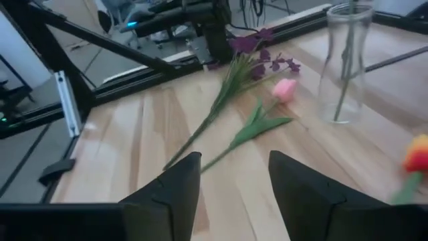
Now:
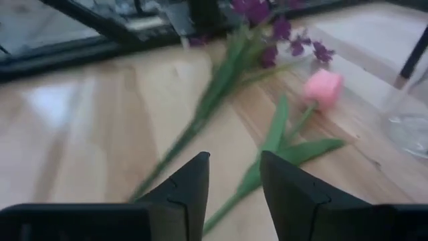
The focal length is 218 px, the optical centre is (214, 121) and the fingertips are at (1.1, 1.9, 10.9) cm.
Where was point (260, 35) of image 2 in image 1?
[249, 60]
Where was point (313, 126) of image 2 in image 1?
[278, 112]
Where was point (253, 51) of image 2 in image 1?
[245, 71]
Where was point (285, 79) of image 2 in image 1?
[267, 86]
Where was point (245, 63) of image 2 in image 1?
[240, 79]
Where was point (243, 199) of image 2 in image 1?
[233, 149]
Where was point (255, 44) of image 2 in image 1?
[246, 66]
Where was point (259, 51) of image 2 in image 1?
[248, 71]
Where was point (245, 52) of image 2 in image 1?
[239, 72]
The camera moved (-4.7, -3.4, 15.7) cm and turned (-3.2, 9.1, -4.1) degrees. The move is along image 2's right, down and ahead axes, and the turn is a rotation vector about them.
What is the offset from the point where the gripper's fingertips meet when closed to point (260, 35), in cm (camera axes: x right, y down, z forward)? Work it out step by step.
Same point in image 1: (249, 60)
Lens distortion: small
With the camera's turn undone = (249, 60) rotated by (3.2, -9.1, 4.1) degrees = (219, 49)
Parallax in x = 219 - 260 = -41 px
Pixels from centre = 219 - 214 = 5 px
Depth = (focal length · move right - pixels from centre · move ahead) / parallax = (218 · (-4.7) - 5 · 15.7) / (-41) = (-1024.6 - 78.5) / (-41) = -1103.1 / (-41) = 26.9 cm
Right of the camera = (x - centre x) · depth / focal length = (260 - 214) · 26.9 / 218 = 5.7 cm
Down from the camera = (y - centre y) · depth / focal length = (35 - 121) · 26.9 / 218 = -10.6 cm
Offset = (right, down, depth) - fingertips = (5.7, -10.6, 26.9) - (1.1, 1.9, 10.9) = (4.6, -12.5, 16.0) cm
Between the fingers? no
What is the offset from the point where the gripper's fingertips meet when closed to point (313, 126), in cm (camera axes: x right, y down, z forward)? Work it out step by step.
Same point in image 1: (278, 112)
Lens distortion: small
With the camera's turn undone = (278, 112) rotated by (3.2, -9.1, 4.1) degrees = (243, 104)
Parallax in x = 243 - 313 = -70 px
Pixels from centre = 243 - 214 = 29 px
Depth = (focal length · move right - pixels from centre · move ahead) / parallax = (218 · (-4.7) - 29 · 15.7) / (-70) = (-1024.6 - 455.3) / (-70) = -1479.9 / (-70) = 21.1 cm
Right of the camera = (x - centre x) · depth / focal length = (313 - 214) · 21.1 / 218 = 9.6 cm
Down from the camera = (y - centre y) · depth / focal length = (126 - 121) · 21.1 / 218 = 0.5 cm
Offset = (right, down, depth) - fingertips = (9.6, 0.5, 21.1) - (1.1, 1.9, 10.9) = (8.5, -1.4, 10.2) cm
Between the fingers? no
